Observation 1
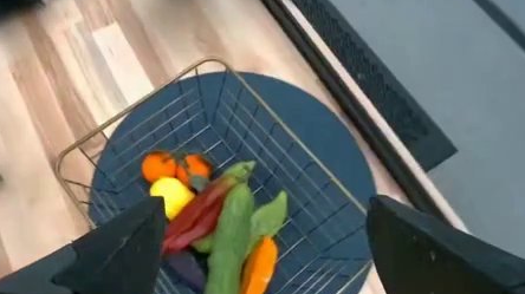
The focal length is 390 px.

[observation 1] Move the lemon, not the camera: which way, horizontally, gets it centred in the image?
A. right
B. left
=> A. right
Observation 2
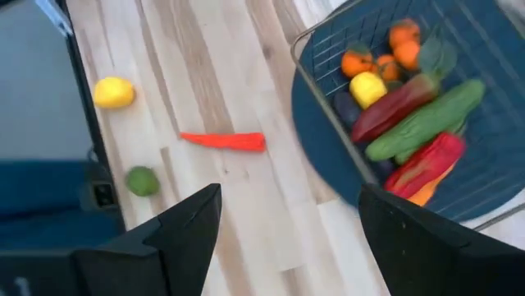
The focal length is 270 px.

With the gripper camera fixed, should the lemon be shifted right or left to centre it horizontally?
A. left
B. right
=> A. left
